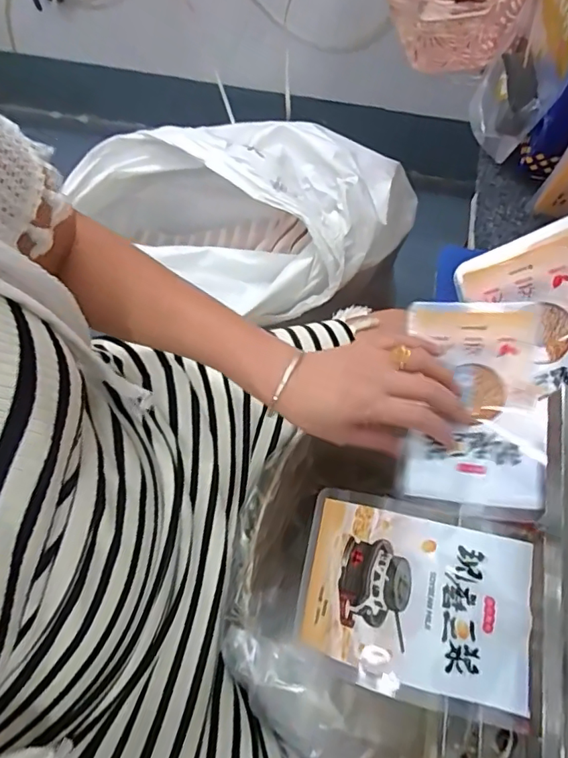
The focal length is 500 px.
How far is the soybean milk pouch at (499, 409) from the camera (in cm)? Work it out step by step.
Edges: (472, 302), (472, 505)
True size ≈ 15.9 cm
Apparent size = 505 − 302 = 203 px
Depth = focal length × true size / apparent size = 500 × 15.9 / 203 = 39.2 cm
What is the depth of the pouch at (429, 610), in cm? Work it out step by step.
Edges: (302, 577), (531, 633)
True size ≈ 15.3 cm
Apparent size = √((531 − 302)² + (633 − 577)²) = 236 px
Depth = focal length × true size / apparent size = 500 × 15.3 / 236 = 32.4 cm
